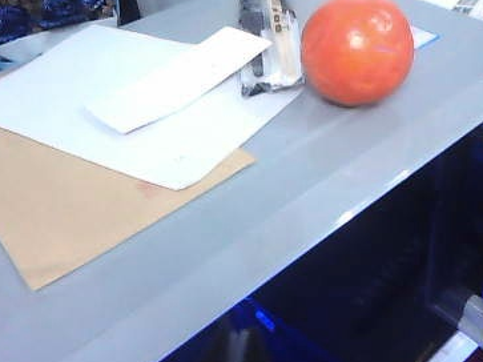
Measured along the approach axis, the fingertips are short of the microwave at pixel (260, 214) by 0.20 m.
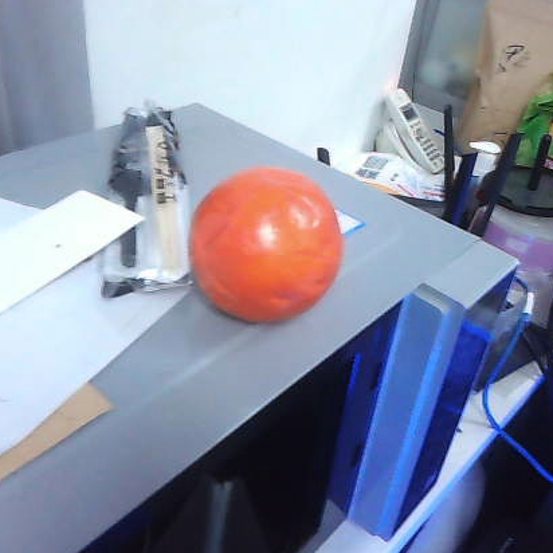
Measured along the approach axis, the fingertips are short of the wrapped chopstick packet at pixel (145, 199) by 0.28 m.
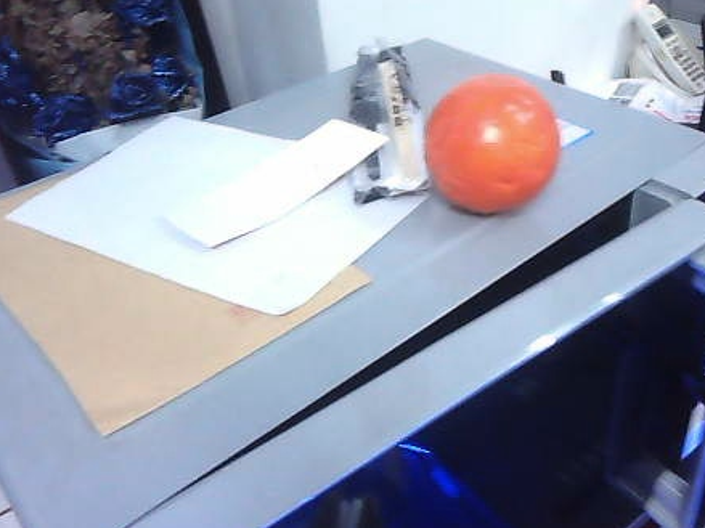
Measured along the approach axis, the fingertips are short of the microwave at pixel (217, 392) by 0.18 m.
